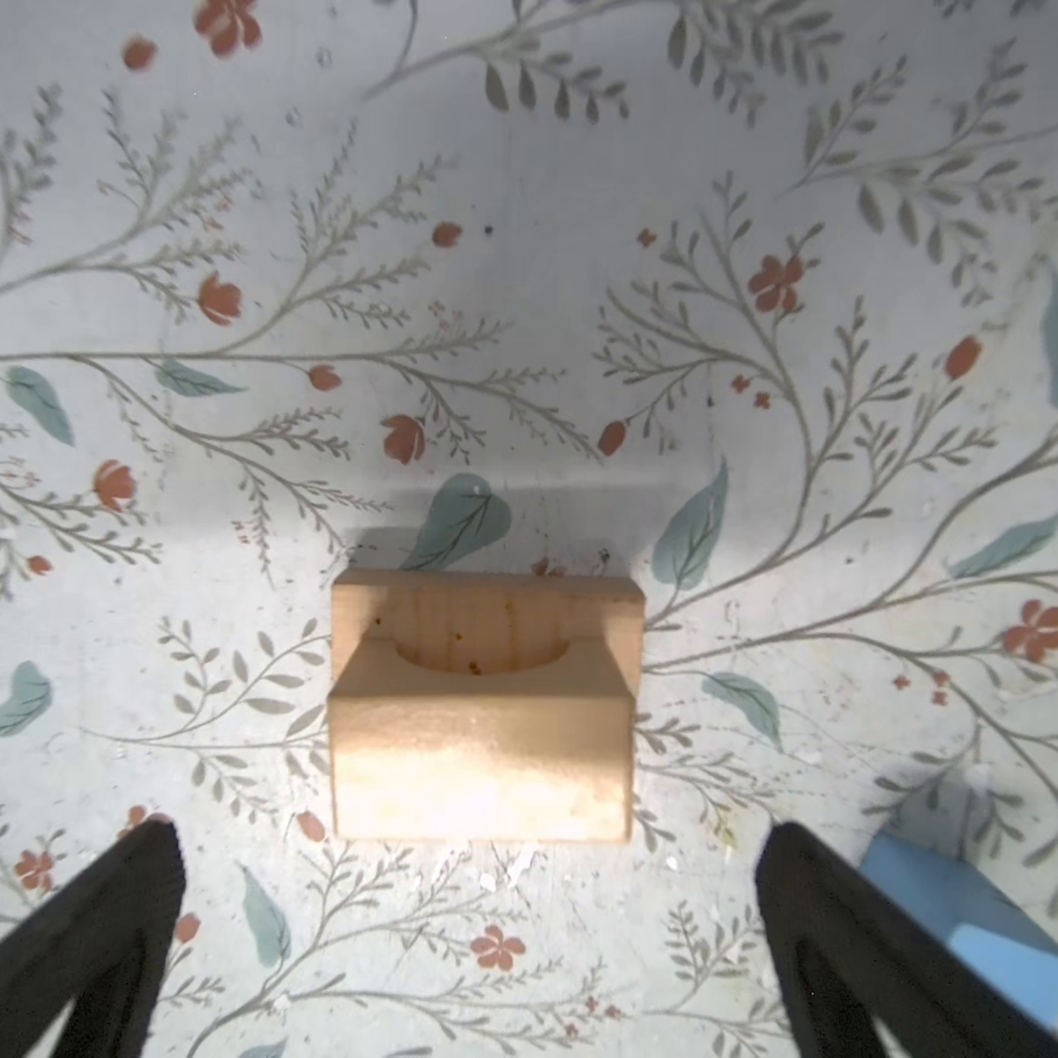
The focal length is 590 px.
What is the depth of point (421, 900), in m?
0.169
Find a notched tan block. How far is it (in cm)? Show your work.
Location: (480, 699)
Endpoints: (329, 703), (633, 713)
Apparent span = sqrt((633 - 329)^2 + (713 - 703)^2) = 304 px
True span: about 5.7 cm
Distance = focal length * true span / apparent span = 590 * 5.7 / 304 = 11.1 cm
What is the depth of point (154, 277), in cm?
14.9
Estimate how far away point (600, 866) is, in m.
0.165
